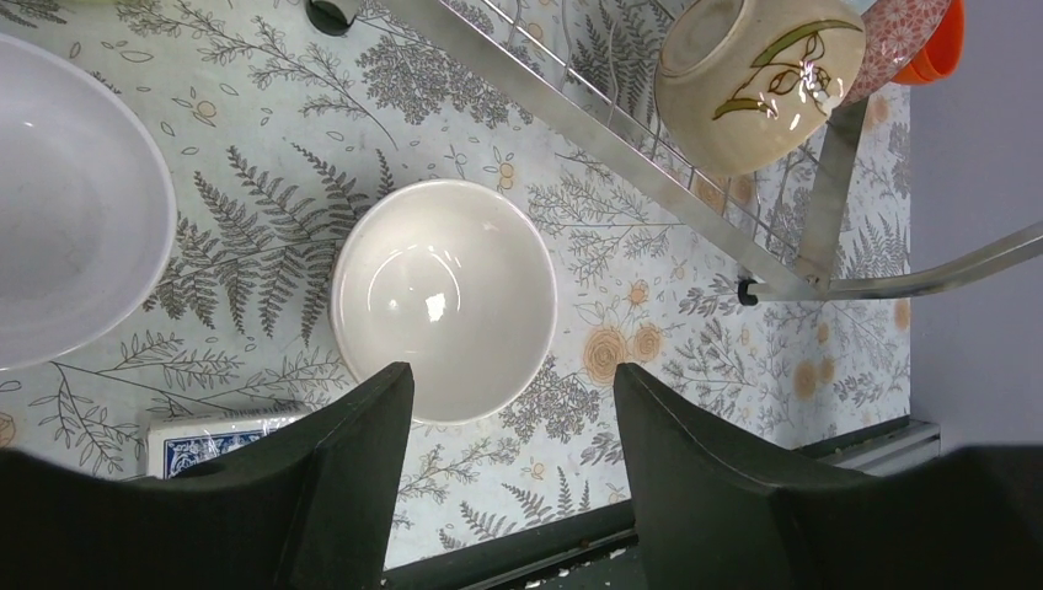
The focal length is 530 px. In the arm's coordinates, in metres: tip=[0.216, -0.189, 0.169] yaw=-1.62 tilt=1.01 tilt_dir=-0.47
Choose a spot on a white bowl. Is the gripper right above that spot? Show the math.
White bowl: pixel (443, 304)
Where the gripper would land: (359, 337)
Offset right in the image ≈ 0.049 m
Offset up in the image ≈ 0.017 m
Image right, in the arm's axes = (cos(yaw), sin(yaw)) = (cos(-1.62), sin(-1.62)) = (-0.049, -0.999)
Image up, in the arm's axes = (-sin(yaw), cos(yaw)) = (0.999, -0.049)
Move = offset right * image right + offset up * image up = 0.049 * (-0.049, -0.999) + 0.017 * (0.999, -0.049) = (0.015, -0.050) m
New position = tip + move = (0.216, -0.189) + (0.015, -0.050) = (0.231, -0.239) m
Distance to move = sqrt(0.015^2 + (-0.050)^2) = 0.052 m
Lined up (within 0.02 m)? 0.052 >= 0.02, so no
